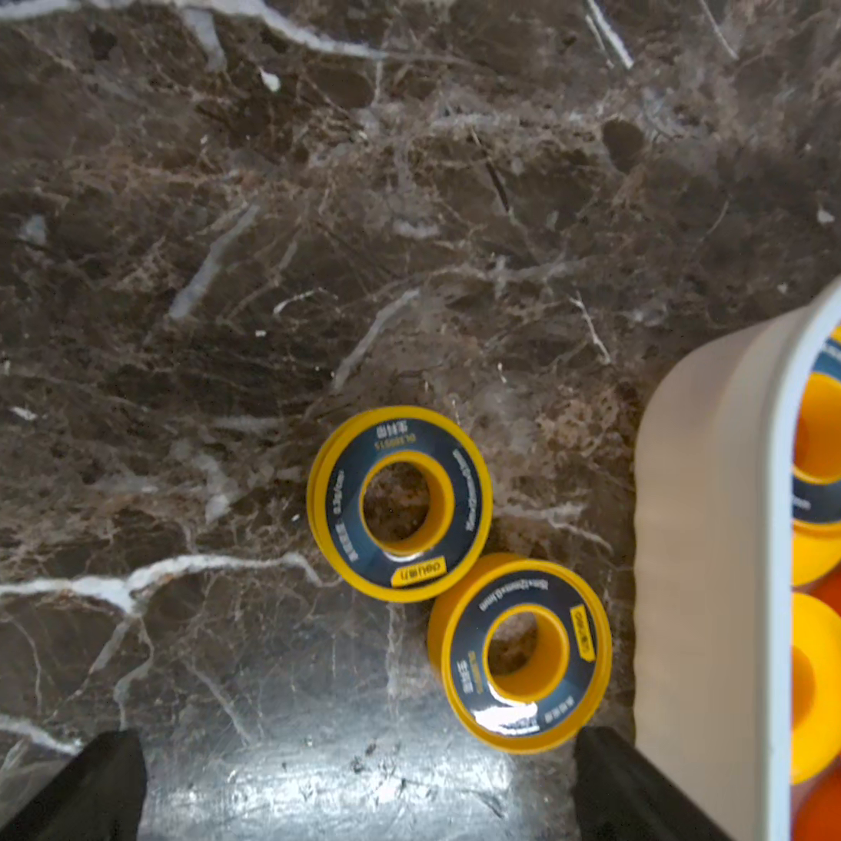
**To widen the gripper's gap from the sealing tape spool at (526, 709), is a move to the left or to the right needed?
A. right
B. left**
B.

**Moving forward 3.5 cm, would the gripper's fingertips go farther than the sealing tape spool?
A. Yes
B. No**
B.

